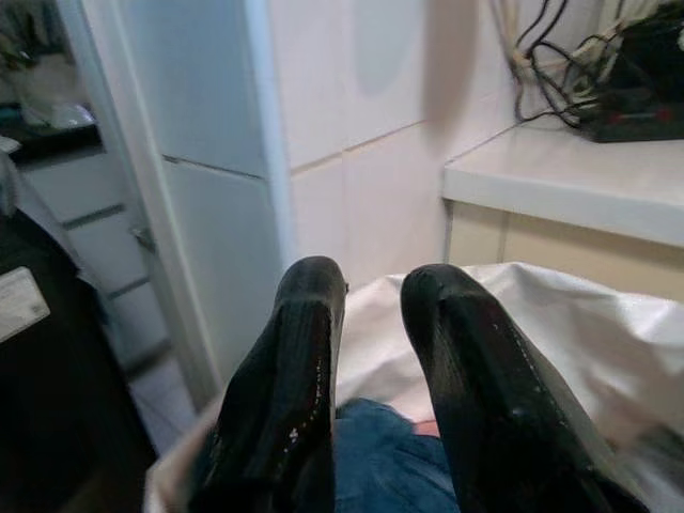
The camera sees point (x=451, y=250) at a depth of 19 inches.
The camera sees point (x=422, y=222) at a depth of 17 inches.
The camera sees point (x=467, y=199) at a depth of 17 inches.
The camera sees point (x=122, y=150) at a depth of 14 inches.
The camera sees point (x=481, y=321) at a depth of 3 inches.
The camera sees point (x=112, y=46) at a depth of 12 inches.
